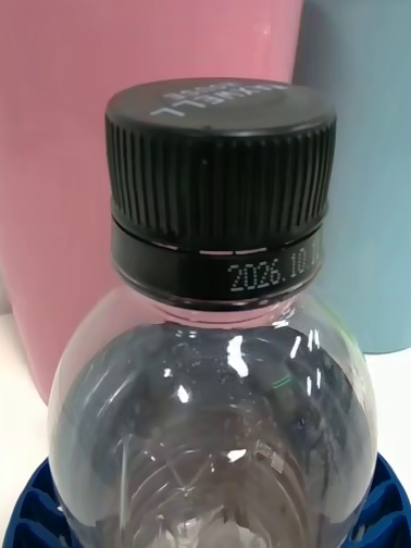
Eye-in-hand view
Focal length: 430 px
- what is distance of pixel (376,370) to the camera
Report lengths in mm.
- Looks like 288 millimetres.
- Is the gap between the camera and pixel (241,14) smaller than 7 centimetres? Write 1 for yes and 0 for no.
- 0
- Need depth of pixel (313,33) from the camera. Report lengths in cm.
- Approximately 22.5 centimetres.
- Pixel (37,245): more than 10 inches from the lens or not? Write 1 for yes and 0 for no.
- 0
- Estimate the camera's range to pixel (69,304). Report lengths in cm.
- The camera is 19.5 centimetres from pixel (69,304).
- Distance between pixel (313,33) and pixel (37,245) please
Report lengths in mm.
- Just about 175 millimetres.
